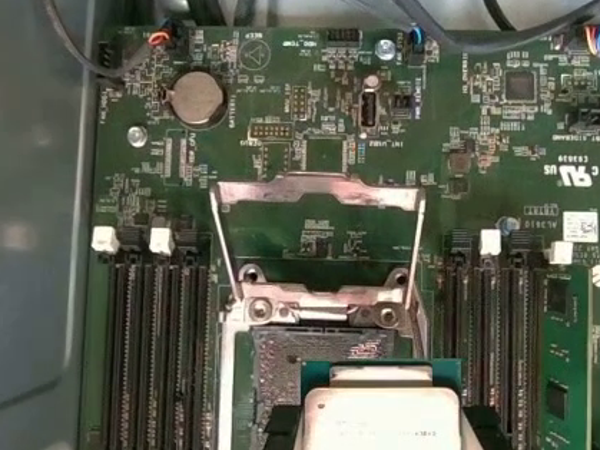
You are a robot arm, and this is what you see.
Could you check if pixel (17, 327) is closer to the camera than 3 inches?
No.
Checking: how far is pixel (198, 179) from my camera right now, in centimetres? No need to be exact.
22 centimetres.
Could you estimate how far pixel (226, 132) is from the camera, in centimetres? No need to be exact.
22 centimetres.
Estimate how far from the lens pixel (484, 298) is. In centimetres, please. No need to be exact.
20 centimetres.
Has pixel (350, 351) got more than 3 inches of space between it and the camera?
Yes.
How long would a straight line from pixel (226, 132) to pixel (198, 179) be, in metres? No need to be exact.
0.02 metres.
